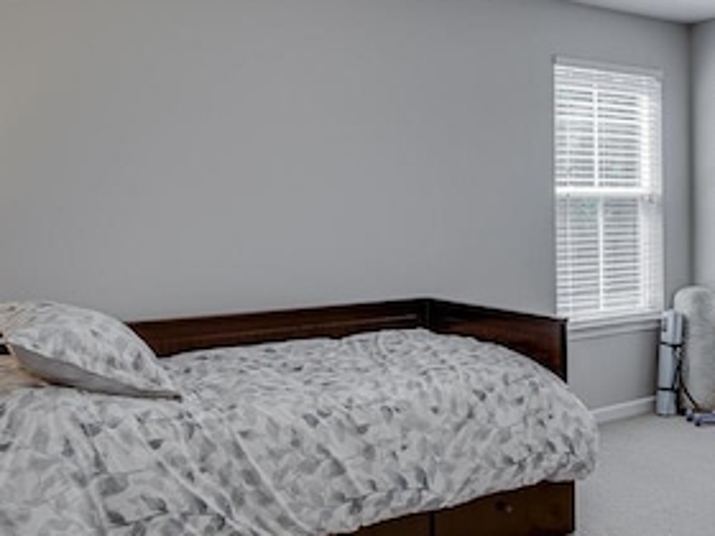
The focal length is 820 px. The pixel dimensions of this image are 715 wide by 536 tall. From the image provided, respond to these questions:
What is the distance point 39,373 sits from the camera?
2.58 m

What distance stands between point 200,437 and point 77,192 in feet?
4.57

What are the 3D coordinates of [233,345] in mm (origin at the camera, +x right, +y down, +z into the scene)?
(-509, 334, 3668)

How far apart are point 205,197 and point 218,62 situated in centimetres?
59

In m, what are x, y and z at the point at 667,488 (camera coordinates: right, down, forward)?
(1.41, 1.01, 3.57)

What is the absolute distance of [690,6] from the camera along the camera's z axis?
4594mm

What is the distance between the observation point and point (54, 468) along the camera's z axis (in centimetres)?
227

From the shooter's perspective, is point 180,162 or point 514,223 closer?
point 180,162

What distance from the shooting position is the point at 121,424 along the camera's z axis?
241 cm

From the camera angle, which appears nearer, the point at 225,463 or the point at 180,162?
the point at 225,463

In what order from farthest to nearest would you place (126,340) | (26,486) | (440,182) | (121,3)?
(440,182) → (121,3) → (126,340) → (26,486)

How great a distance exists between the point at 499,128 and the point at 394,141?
2.18 ft

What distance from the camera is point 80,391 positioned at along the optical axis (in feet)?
8.39

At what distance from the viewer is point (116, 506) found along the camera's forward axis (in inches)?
91.2

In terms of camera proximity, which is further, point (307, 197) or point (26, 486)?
point (307, 197)

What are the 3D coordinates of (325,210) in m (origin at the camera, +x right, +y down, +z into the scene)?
(-0.13, -0.27, 3.93)

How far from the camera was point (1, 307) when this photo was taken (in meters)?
3.03

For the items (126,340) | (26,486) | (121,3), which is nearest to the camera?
(26,486)

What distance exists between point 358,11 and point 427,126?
65cm

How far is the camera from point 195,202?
364cm

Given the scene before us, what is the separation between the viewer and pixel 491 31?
4355 mm

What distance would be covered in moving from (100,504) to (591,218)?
11.0 feet

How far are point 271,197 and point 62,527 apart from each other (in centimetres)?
188
